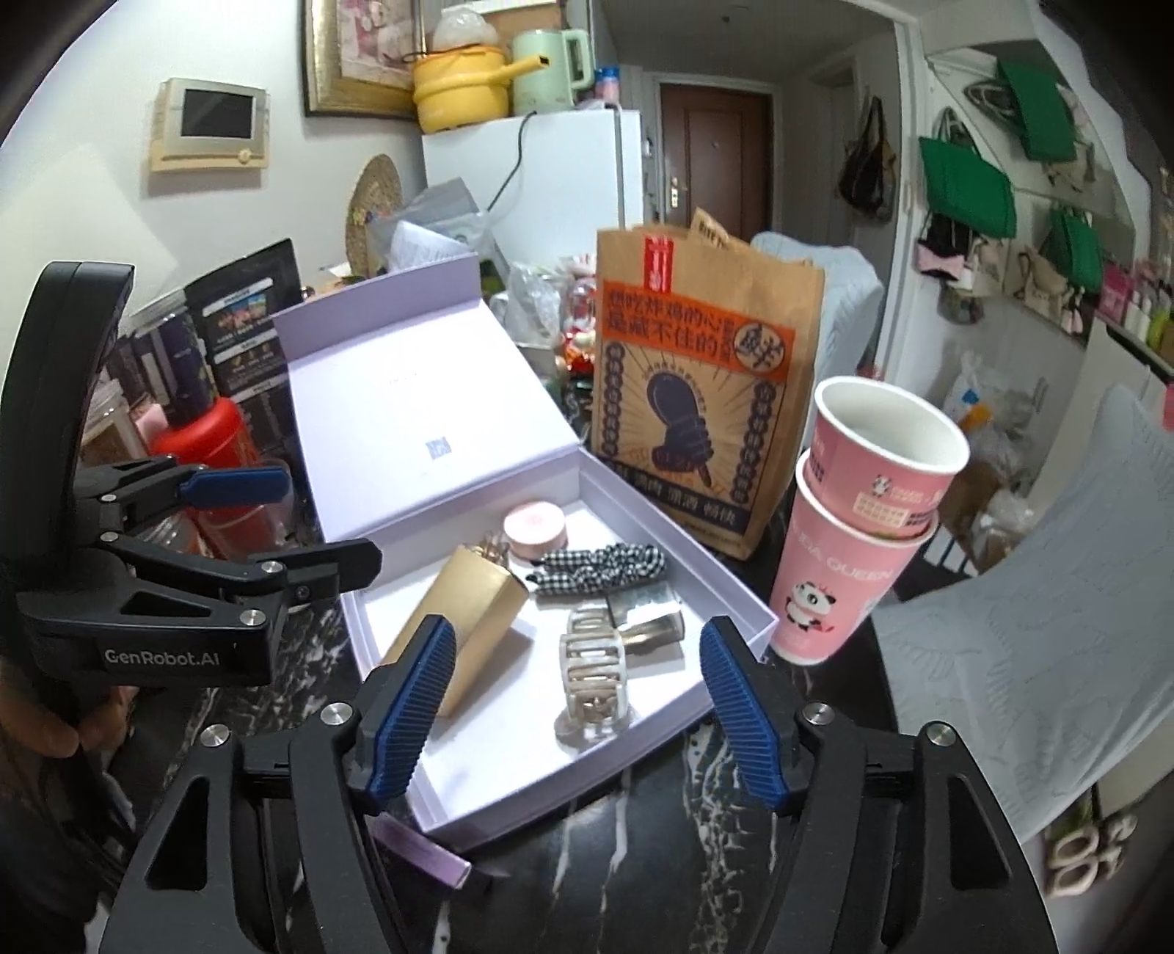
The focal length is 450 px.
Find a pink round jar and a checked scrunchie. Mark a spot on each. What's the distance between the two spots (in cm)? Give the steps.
Pink round jar: pixel (534, 530), depth ≈ 35.8 cm
Checked scrunchie: pixel (602, 569), depth ≈ 32.8 cm
Gap across the image ≈ 5.9 cm
Depth gap = 35.8 - 32.8 = 3.0 cm
Distance = sqrt(gap across the image^2 + depth gap^2) = sqrt(5.9^2 + 3.0^2) = 6.6 cm
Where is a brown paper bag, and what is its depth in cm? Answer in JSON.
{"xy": [698, 382], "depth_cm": 29.8}
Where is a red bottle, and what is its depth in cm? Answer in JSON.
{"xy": [213, 456], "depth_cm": 29.9}
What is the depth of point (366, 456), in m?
0.344
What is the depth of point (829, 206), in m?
1.997
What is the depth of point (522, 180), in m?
0.834
